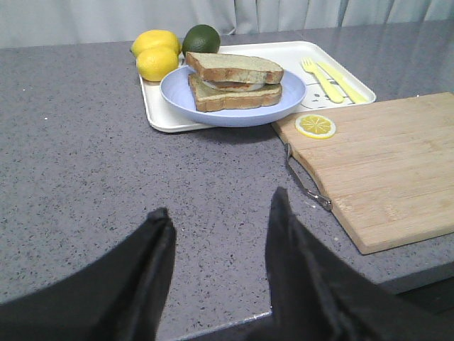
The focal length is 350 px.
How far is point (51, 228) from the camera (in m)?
0.363
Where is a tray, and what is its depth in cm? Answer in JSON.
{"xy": [287, 53], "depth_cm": 72.8}
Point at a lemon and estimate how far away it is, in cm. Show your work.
Position in the image: (316, 126)
Edge pixels: (295, 123), (335, 129)
Span in pixels = √((335 - 295)² + (129 - 123)²) = 40 px
True span ≈ 5.7 cm
Distance from the camera = focal length × true span / span in pixels = 350 × 5.7 / 40 = 49.9 cm
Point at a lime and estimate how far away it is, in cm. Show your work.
Position in the image: (202, 39)
Edge pixels: (183, 41), (220, 37)
Span in pixels = √((220 - 183)² + (41 - 37)²) = 37 px
True span ≈ 7.0 cm
Distance from the camera = focal length × true span / span in pixels = 350 × 7.0 / 37 = 66.2 cm
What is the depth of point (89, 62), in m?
0.663
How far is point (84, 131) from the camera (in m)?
0.496
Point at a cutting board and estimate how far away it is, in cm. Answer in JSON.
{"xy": [384, 170], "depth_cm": 43.0}
